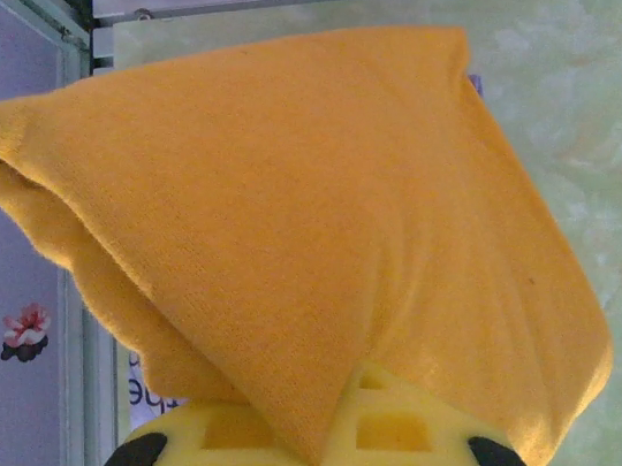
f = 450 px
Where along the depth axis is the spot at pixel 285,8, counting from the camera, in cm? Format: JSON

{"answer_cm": 28.7}

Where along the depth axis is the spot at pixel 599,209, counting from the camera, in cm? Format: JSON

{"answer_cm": 26.4}

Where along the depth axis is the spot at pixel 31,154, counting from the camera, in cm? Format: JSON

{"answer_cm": 6.5}

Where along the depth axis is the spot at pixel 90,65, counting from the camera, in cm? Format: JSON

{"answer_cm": 31.2}

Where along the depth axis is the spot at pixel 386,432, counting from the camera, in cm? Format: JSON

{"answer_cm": 7.3}

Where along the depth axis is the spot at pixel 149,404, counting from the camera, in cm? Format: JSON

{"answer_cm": 24.9}

